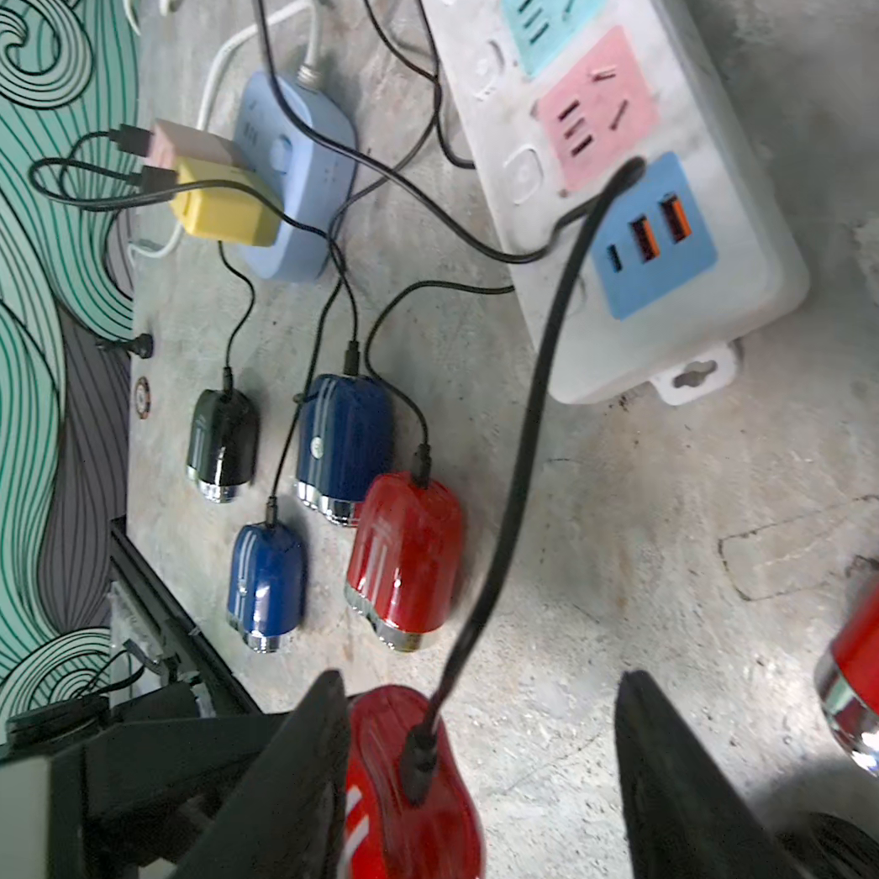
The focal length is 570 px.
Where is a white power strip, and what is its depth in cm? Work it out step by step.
Position in the image: (579, 66)
Opposite edges: (487, 201), (727, 98)
Apparent span = √((727 − 487)² + (201 − 98)²) = 261 px
Real span ≈ 7.9 cm
Depth = focal length × real span / apparent span = 570 × 7.9 / 261 = 17.3 cm
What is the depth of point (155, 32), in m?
0.535
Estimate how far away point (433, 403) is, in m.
0.265
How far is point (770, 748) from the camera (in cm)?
16.8
